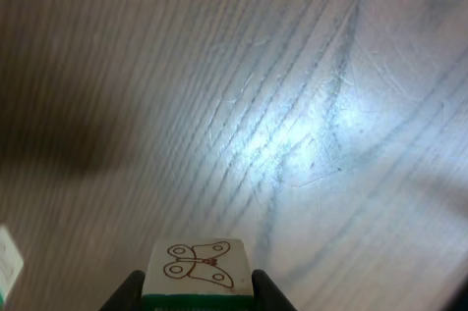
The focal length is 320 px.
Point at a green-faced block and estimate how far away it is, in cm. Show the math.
Position in the image: (199, 295)
Endpoints: (143, 296), (253, 296)
Span in pixels = 253 - 143 = 110 px
Real span ≈ 2.6 cm
Depth = focal length * real span / span in pixels = 320 * 2.6 / 110 = 7.6 cm
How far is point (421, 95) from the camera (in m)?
0.184
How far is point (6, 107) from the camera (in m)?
0.149
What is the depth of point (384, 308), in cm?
24.8
